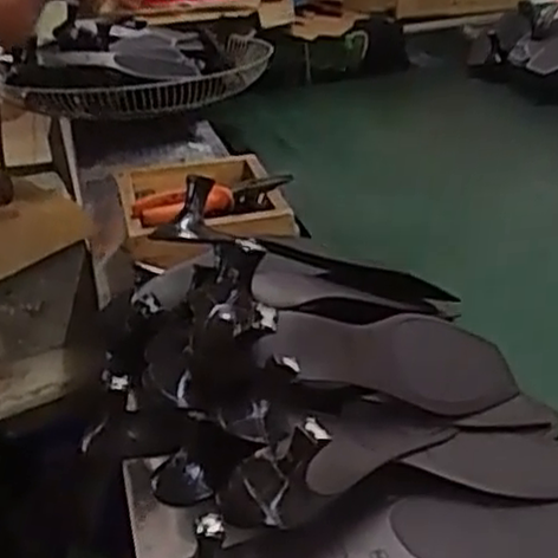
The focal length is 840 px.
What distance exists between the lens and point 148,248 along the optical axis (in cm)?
74.2

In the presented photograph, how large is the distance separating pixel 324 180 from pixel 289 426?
739 millimetres

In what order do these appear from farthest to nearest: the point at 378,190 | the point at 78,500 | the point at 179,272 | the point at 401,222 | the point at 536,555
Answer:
1. the point at 78,500
2. the point at 378,190
3. the point at 401,222
4. the point at 179,272
5. the point at 536,555

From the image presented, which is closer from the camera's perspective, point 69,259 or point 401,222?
point 69,259

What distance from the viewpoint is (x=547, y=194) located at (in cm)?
96.3

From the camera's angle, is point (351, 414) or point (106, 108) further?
point (106, 108)

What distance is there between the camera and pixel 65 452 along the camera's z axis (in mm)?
1338

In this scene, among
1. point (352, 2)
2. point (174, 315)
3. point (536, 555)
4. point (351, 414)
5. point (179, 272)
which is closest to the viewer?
point (536, 555)

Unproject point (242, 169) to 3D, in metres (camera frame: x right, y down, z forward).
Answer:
(-0.038, -0.117, 0.915)

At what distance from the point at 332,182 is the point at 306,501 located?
0.796m

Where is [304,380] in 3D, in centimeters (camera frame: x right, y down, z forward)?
(1.6, 6.2, 51.5)

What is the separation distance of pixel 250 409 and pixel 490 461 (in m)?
0.160

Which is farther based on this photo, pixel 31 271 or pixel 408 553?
pixel 31 271

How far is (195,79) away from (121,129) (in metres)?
0.133

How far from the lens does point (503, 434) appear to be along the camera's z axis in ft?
1.848

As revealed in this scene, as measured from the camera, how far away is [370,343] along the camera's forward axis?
0.548 meters

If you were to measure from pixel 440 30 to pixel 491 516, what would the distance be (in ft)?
5.131

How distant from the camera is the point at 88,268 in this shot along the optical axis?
91.1cm

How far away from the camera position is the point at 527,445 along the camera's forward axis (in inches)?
21.91

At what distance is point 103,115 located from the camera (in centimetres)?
126.0

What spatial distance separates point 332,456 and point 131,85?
0.868 meters

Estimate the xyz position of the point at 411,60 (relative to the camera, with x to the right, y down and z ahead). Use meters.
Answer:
(0.304, -0.496, 1.930)

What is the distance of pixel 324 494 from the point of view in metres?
0.459
